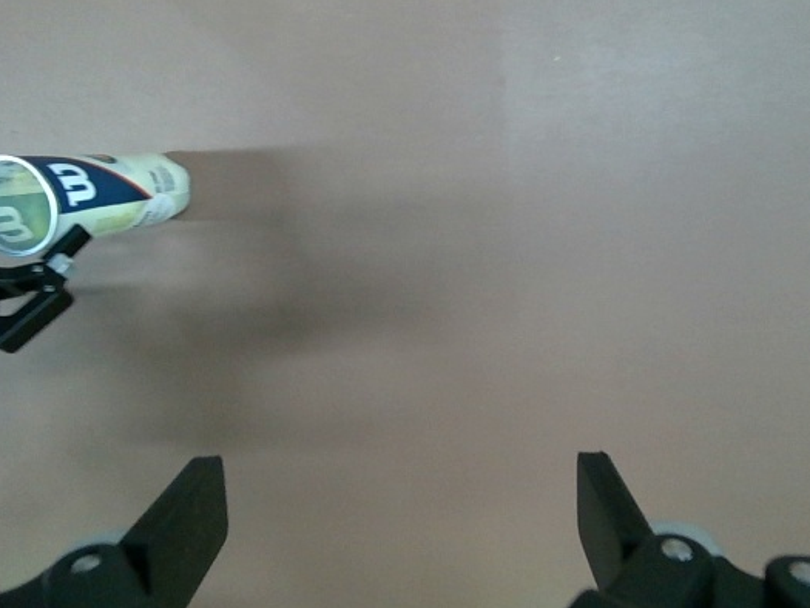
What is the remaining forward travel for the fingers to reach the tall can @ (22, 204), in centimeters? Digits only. 31
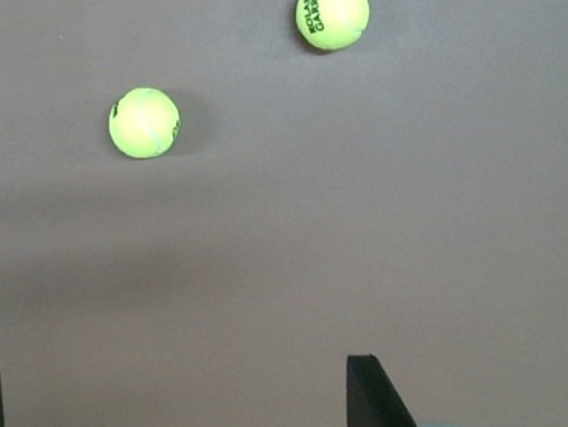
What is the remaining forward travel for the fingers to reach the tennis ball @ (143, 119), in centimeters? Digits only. 39
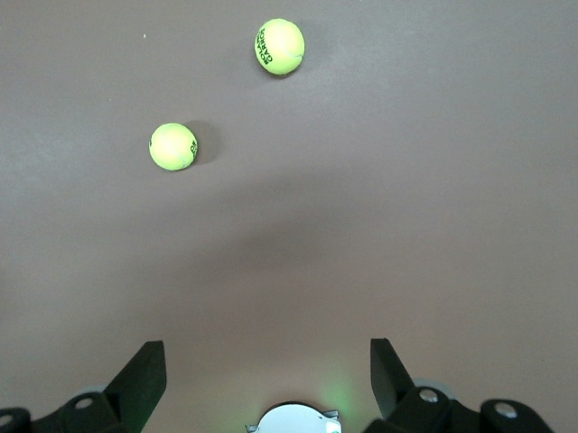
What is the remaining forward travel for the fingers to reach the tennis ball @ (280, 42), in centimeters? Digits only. 32
